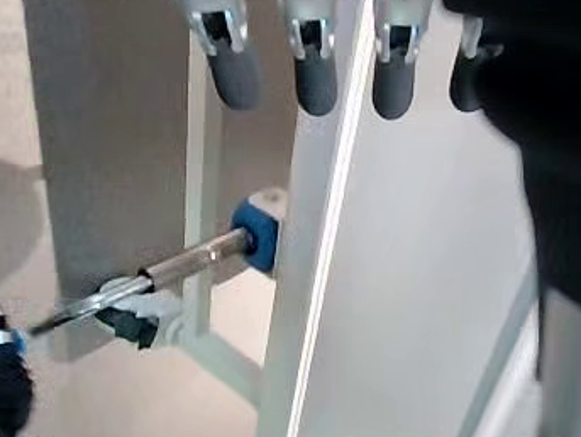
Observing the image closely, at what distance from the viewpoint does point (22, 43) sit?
2.013 ft

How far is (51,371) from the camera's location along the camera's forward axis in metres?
0.794

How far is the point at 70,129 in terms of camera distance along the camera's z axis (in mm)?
681

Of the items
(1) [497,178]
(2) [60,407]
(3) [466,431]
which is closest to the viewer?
(1) [497,178]

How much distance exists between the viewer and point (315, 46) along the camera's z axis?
168mm

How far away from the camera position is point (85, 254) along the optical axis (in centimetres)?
75.9

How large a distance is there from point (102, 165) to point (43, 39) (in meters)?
0.158

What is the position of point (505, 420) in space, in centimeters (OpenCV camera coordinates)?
(10.5, 9.9, 23.9)

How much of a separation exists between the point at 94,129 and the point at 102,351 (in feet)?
1.139

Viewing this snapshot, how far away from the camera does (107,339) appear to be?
33.29 inches

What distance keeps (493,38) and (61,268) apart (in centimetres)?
75.7

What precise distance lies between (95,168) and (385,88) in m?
0.609

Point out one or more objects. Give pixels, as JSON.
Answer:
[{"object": "blue fitting", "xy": [260, 221]}]

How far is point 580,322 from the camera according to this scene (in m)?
0.061

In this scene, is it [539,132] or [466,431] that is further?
[466,431]

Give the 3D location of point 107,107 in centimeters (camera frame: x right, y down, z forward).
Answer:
(-21.8, -13.1, 70.5)

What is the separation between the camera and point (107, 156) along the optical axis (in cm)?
72.9
